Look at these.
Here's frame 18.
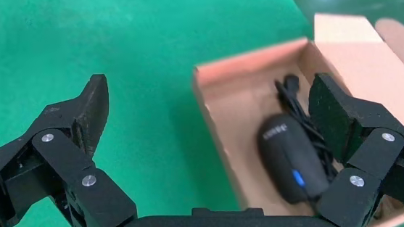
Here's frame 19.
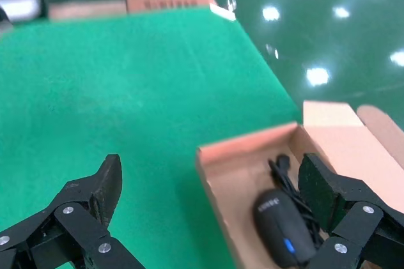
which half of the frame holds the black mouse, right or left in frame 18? right
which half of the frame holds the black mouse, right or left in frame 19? right
